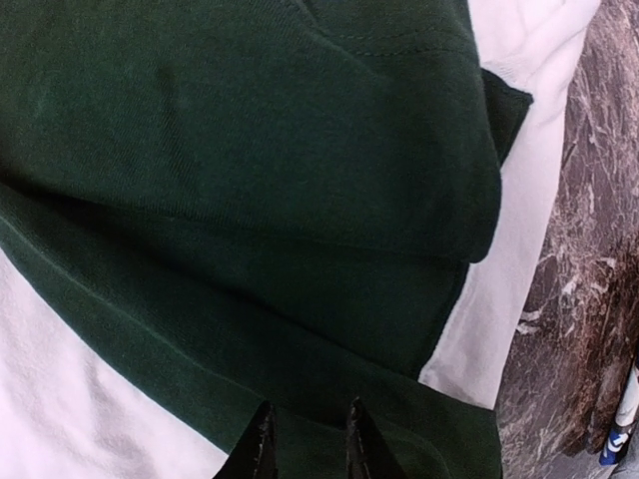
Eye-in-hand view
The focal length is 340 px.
Q: Compute the depth of the spot at pixel (239, 290) in camera coordinates.
(A) 10.2 centimeters
(B) 6.8 centimeters
(C) 4.6 centimeters
(D) 15.2 centimeters
A: A
Q: From the camera, how far is the green sleeve seen at (250, 150)?
(A) 12.5 centimeters
(B) 7.9 centimeters
A: B
Q: Determine whether the spot at pixel (168, 175) is positioned farther from the camera than the spot at pixel (248, 294).
(A) No
(B) Yes
A: A
Q: between the spot at pixel (327, 374) and the spot at pixel (371, 144) which is further from camera
(A) the spot at pixel (327, 374)
(B) the spot at pixel (371, 144)
A: A
Q: What is the depth value of the spot at pixel (285, 241)?
(A) 10.2 centimeters
(B) 7.2 centimeters
A: A
Q: Checking: how far is the spot at pixel (392, 156) from my camera right now?
(A) 7.9 centimeters
(B) 11.9 centimeters
A: A
